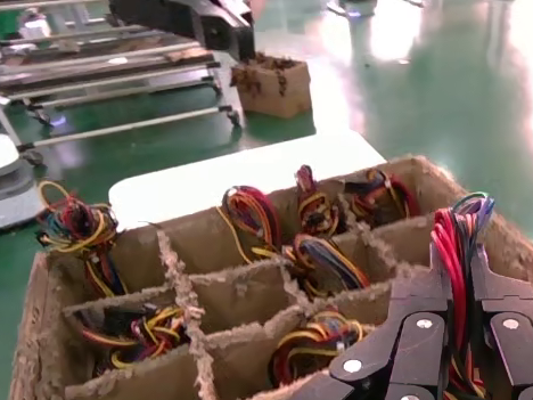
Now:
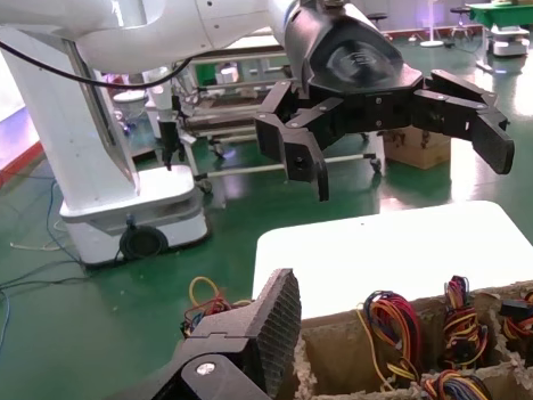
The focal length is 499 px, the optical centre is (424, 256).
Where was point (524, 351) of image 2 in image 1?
[371, 222]
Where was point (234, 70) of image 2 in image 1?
[43, 23]
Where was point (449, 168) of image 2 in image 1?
[311, 115]
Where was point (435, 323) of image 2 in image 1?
[291, 211]
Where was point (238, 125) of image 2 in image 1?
[63, 84]
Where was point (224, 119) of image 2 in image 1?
[43, 77]
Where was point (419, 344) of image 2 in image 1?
[279, 231]
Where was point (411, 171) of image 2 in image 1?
[273, 121]
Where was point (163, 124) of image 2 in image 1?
out of view
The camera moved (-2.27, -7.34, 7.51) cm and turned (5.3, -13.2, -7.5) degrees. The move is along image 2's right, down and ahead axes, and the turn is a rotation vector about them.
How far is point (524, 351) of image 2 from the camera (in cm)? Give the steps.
Match in image 1: (371, 222)
Lens distortion: small
Without the rotation = (371, 222) rotated by (-5.3, 13.2, 7.5) degrees = (488, 269)
Shift in y = 269 - 351 = -82 px
Pixels from centre = 269 - 256 = 13 px
Depth = (focal length * move down - pixels from centre * move ahead) / shift = (499 * (-7.34) - 13 * 7.51) / (-82) = (-3662.66 - 97.63) / (-82) = -3760.29 / (-82) = 45.9 cm
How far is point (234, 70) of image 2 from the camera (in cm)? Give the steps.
Match in image 1: (43, 23)
Lens distortion: small
Without the rotation = (43, 23) rotated by (-5.3, 13.2, 7.5) degrees = (234, 68)
Shift in y = 68 - 70 = -2 px, too small to triangulate
Estimated depth ≈ 472.6 cm
